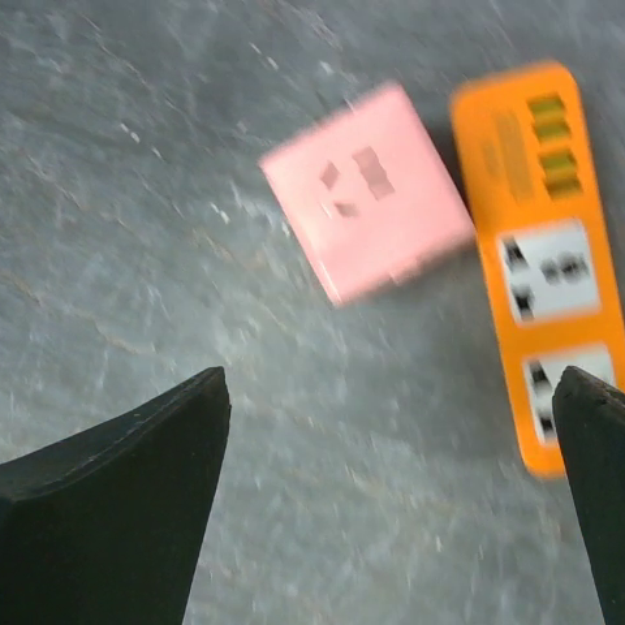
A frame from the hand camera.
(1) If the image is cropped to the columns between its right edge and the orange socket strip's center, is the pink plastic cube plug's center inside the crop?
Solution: no
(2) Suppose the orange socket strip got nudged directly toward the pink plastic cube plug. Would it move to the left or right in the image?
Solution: left
